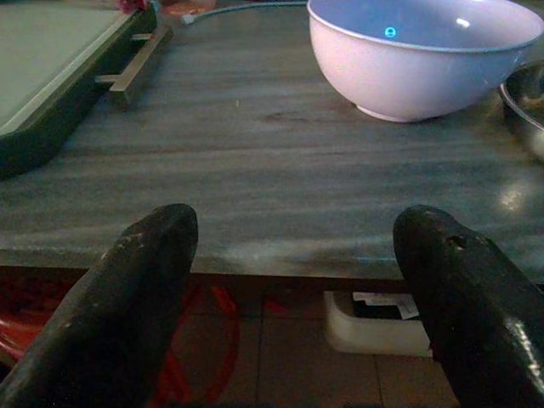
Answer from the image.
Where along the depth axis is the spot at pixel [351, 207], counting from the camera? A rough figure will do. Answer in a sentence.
Seen from the camera, the spot at pixel [351, 207] lies at a depth of 18 centimeters.
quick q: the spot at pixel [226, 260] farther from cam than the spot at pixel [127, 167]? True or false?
False
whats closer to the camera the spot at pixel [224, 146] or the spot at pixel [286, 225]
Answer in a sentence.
From the camera's viewpoint, the closer of the spot at pixel [224, 146] and the spot at pixel [286, 225] is the spot at pixel [286, 225].
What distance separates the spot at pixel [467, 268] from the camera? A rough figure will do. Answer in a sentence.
The distance from the camera to the spot at pixel [467, 268] is 7 centimeters.
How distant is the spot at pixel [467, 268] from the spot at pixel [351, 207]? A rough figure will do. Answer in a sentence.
The spot at pixel [351, 207] and the spot at pixel [467, 268] are 11 centimeters apart.
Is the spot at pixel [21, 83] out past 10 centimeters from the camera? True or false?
True
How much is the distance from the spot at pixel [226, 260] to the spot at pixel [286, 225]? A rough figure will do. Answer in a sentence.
The real-world distance between the spot at pixel [226, 260] and the spot at pixel [286, 225] is approximately 3 centimeters.
